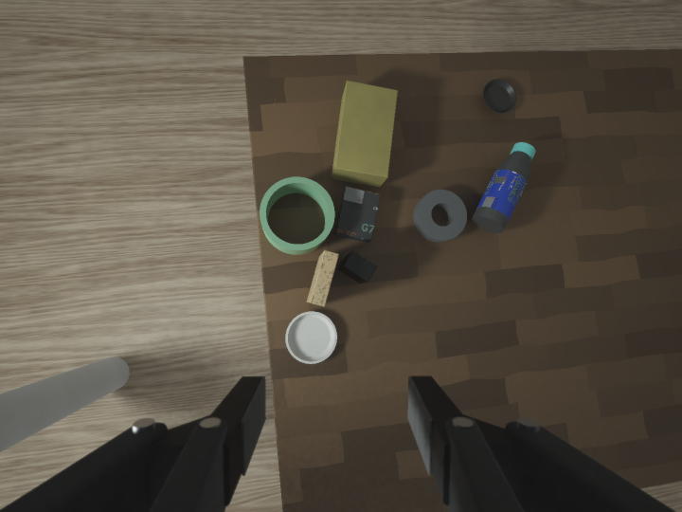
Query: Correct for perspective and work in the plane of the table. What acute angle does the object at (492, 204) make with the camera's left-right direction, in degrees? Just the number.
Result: 61
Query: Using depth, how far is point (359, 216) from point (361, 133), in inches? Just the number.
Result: 4.2
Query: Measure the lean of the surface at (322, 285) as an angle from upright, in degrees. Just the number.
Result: 90
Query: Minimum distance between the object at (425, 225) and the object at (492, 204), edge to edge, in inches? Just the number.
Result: 0.3
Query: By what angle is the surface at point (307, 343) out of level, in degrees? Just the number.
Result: 0
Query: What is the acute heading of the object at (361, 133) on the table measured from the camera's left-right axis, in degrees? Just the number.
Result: 83
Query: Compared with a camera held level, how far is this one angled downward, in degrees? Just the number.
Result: 80
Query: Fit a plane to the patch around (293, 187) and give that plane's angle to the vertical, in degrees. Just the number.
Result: 1
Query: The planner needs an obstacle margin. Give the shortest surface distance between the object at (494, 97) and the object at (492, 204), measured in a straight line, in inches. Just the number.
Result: 2.1
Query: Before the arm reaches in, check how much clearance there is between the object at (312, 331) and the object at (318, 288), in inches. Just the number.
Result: 0.3
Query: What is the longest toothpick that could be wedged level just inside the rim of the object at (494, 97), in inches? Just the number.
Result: 2.0
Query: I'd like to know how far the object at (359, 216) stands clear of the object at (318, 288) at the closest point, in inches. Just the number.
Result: 1.3
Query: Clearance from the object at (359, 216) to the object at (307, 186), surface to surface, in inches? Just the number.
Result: 0.3
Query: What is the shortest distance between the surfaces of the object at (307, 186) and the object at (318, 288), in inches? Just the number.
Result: 0.4
